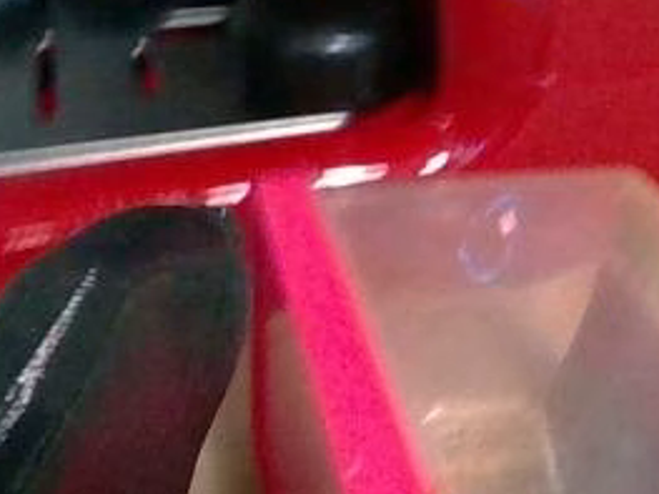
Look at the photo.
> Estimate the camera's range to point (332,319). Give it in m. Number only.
0.134
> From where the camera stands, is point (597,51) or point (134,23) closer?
point (597,51)
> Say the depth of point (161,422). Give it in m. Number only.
0.083
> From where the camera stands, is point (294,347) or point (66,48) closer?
point (294,347)
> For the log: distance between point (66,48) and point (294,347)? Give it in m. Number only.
0.194
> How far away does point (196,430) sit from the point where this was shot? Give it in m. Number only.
0.094
